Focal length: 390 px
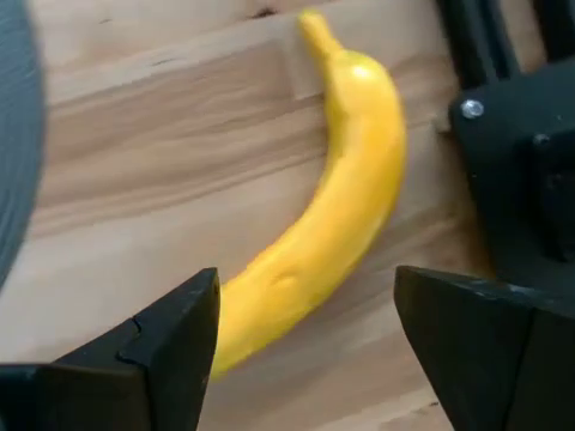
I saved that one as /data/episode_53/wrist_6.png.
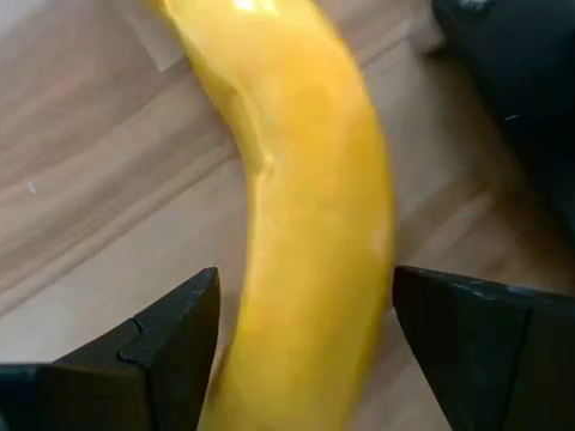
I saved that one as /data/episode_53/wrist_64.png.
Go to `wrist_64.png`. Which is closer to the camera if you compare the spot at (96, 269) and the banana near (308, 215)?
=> The banana near (308, 215).
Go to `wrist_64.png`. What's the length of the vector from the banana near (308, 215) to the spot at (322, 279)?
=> ~1.5 centimeters.
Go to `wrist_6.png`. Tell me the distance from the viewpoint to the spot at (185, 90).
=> ~19.6 centimeters.
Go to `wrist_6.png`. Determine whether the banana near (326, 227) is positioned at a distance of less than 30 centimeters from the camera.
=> Yes.
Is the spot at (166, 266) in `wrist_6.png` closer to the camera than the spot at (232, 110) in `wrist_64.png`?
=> No.
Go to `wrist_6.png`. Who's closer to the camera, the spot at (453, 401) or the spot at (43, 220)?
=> The spot at (453, 401).
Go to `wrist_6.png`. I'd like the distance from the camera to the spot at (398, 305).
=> ~10.5 centimeters.
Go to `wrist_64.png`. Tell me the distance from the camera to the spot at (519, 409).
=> ~6.2 centimeters.
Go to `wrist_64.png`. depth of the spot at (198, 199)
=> ~11.8 centimeters.
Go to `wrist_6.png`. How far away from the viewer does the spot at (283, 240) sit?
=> ~17.0 centimeters.
